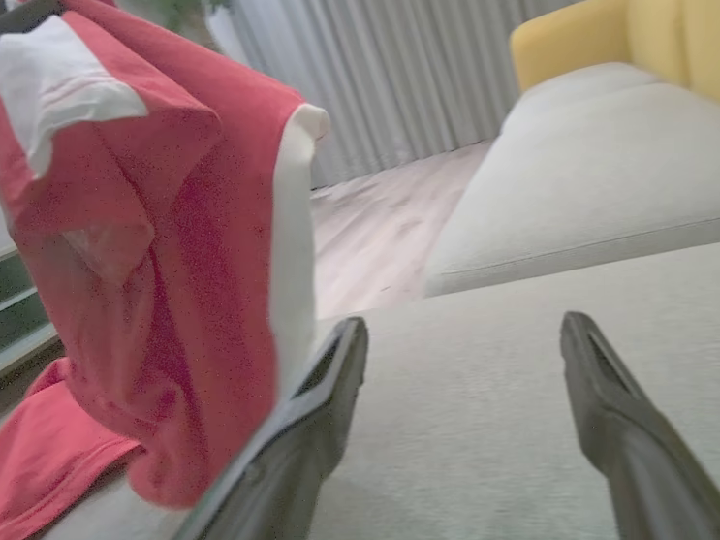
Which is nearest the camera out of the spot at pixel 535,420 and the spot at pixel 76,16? Pretty sure it's the spot at pixel 76,16.
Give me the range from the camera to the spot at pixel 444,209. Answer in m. Looks like 2.24 m.
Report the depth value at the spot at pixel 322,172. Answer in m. It's 4.24 m away.
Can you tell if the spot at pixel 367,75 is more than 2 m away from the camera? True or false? True.
